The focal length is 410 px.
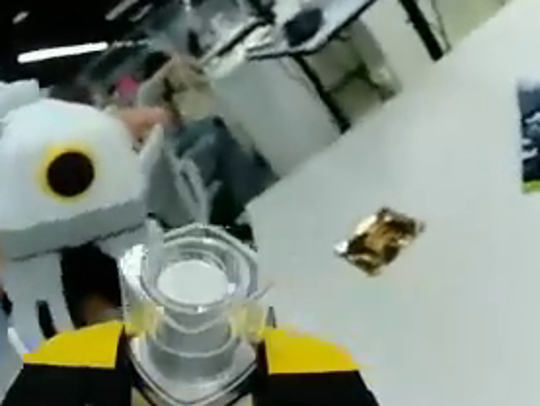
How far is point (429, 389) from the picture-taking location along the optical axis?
0.212m

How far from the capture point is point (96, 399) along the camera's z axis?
0.070m

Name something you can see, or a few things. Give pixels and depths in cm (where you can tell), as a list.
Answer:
- clear cap (193,295)
- small gold sachet (383,237): 34.8 cm

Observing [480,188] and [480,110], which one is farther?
[480,110]

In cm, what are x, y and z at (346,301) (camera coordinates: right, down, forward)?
(6.1, 7.8, 31.7)

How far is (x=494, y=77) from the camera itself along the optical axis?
413mm

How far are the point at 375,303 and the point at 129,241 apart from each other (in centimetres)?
18.8

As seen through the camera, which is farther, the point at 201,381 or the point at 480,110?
the point at 480,110

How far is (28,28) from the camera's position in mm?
3689

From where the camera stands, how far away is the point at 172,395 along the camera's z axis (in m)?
0.100

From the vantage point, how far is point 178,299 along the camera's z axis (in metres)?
0.092

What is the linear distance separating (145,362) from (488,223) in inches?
10.55

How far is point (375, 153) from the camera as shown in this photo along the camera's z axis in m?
0.468

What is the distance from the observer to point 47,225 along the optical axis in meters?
0.158

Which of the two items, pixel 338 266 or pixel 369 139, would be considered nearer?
pixel 338 266

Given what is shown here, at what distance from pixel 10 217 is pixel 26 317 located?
0.043 metres

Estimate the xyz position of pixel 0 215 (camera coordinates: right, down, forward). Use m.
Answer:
(-0.111, 0.009, 0.146)

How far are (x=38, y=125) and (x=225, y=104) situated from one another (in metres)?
1.748
